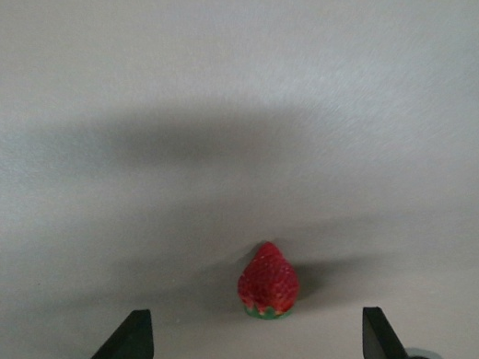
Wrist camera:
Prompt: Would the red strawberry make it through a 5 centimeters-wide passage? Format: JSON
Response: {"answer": true}

